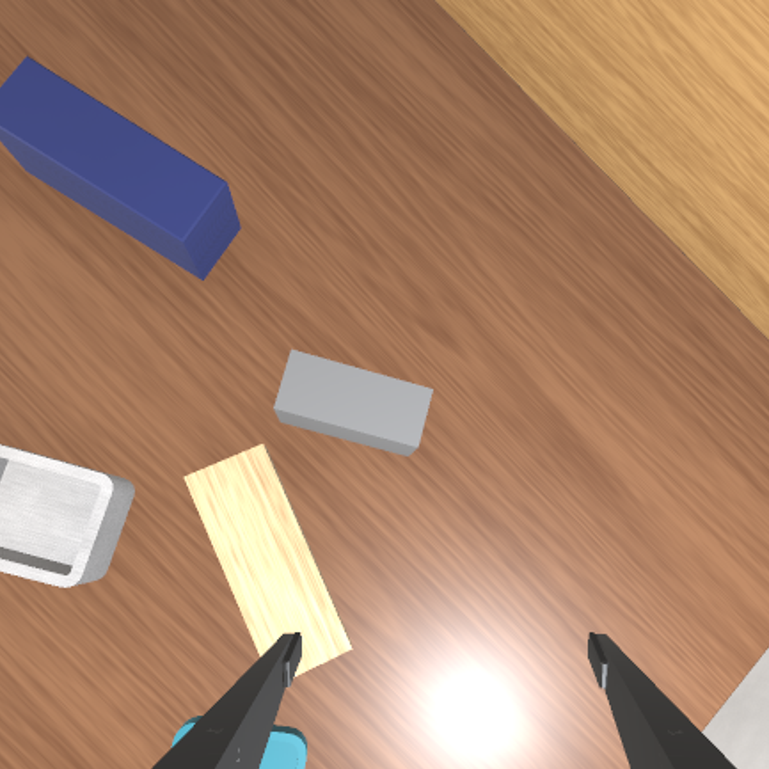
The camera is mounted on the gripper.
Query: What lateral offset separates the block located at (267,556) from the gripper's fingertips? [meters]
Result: left: 0.116 m
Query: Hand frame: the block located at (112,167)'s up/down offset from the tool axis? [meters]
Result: up: 0.159 m
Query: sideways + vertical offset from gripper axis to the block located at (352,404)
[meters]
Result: left: 0.059 m; up: 0.012 m
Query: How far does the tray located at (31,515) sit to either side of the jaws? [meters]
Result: left: 0.275 m
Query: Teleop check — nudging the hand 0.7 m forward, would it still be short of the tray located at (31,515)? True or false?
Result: false
